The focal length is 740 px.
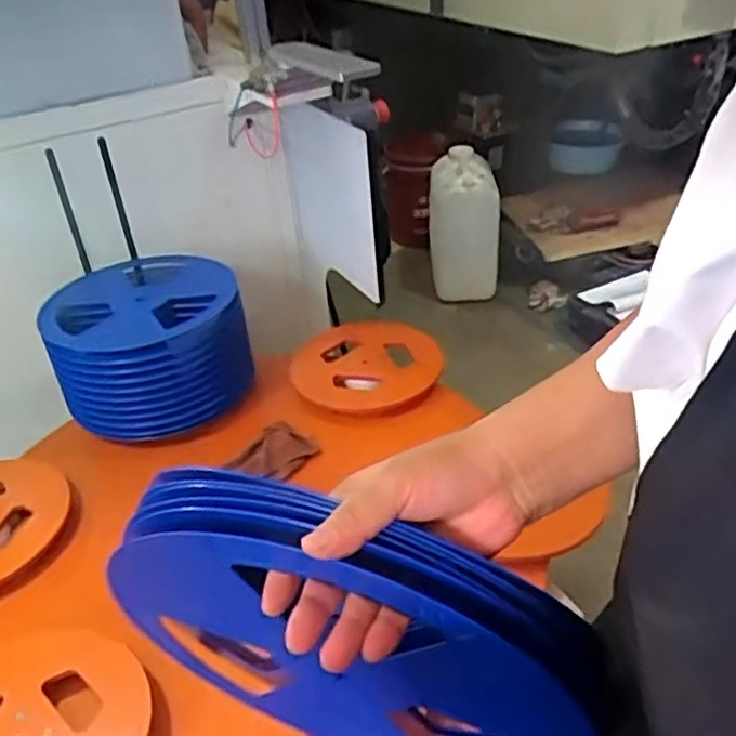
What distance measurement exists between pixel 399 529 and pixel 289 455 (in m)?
0.811

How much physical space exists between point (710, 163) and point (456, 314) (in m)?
2.142

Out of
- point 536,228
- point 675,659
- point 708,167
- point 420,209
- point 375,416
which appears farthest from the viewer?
point 420,209

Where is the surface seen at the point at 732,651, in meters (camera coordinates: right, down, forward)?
(0.122, 0.095, 0.247)

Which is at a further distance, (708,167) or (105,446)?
(105,446)

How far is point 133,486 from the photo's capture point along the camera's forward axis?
1.256m

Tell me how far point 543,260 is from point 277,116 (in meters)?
1.406

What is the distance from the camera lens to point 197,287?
128.9 cm

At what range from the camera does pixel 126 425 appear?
1.227 metres

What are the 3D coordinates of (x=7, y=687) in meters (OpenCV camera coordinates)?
(-0.411, 0.364, 0.839)

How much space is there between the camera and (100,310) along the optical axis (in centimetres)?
124.8

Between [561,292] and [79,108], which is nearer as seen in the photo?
[79,108]

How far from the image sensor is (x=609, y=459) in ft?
1.298

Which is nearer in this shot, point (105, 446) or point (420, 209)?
point (105, 446)

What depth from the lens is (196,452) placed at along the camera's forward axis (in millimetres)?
1254

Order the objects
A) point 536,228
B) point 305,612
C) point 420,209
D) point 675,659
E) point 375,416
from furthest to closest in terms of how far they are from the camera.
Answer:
point 420,209 > point 536,228 > point 375,416 > point 305,612 > point 675,659

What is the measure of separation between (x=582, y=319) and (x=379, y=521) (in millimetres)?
1878

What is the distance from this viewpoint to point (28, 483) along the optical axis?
1.149 meters

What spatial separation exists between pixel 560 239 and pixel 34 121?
1677 millimetres

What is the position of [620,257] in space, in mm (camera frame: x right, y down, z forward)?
(845, -371, 2467)

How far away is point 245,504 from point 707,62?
2457mm

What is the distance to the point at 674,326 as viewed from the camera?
0.300m

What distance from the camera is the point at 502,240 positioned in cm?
239.7
